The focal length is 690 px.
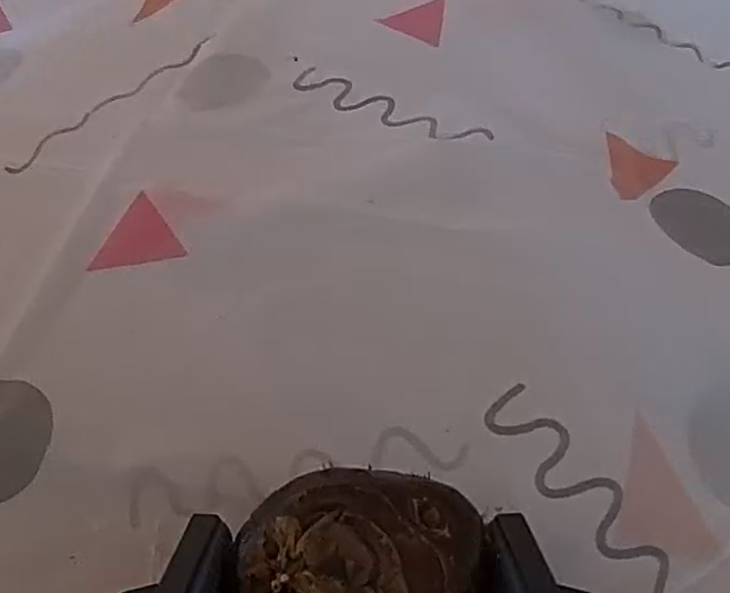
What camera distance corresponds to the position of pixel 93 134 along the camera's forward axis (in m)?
0.20

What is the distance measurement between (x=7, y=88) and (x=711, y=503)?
0.25m

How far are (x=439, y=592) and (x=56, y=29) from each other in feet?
0.82

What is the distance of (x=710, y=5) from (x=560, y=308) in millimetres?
178

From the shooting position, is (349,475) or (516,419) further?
(516,419)

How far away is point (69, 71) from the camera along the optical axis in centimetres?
22.1

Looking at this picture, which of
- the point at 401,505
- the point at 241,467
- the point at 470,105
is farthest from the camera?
the point at 470,105

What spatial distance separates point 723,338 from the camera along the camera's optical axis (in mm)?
147

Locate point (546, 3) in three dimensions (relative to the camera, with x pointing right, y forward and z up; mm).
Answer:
(68, 234, 111)

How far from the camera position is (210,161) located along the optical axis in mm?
187

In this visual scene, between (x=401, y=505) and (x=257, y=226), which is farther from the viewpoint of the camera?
(x=257, y=226)

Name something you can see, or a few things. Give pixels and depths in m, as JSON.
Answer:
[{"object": "patterned tabletop", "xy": [482, 129], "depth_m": 0.191}]

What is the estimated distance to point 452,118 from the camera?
0.20 m

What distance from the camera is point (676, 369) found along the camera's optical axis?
0.14 m

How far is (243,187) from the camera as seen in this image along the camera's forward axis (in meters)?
0.18

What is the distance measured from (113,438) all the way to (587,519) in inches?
3.88

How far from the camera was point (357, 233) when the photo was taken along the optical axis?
169 mm

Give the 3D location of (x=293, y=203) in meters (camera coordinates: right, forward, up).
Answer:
(-0.018, 0.176, 0.024)
